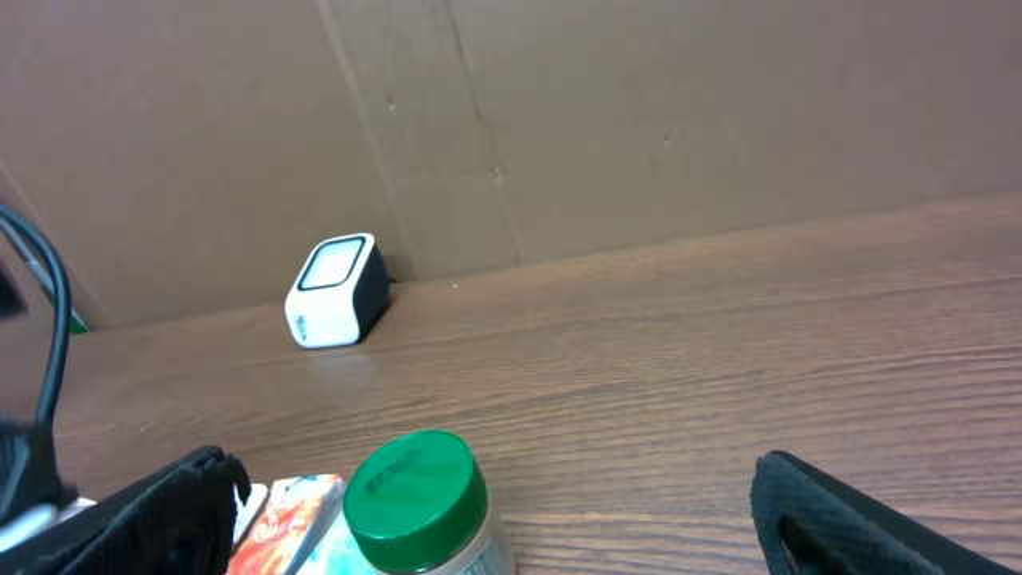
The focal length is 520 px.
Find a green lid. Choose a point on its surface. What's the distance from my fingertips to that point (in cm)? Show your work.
Where the fingertips would meet: at (505, 475), depth: about 9.5 cm
Green lid: at (417, 497), depth: about 23.6 cm
Forward = object depth - fingertip depth = 23.6 - 9.5 = 14.1 cm
Right of the fingertips: about -4.0 cm
Down from the fingertips: about 6.2 cm
Distance = sqrt(forward^2 + right^2 + down^2) = sqrt(14.1^2 + (-4.0)^2 + 6.2^2) = 15.9 cm
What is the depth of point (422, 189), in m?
0.644
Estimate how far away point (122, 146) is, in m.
0.717
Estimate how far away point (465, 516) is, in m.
0.231
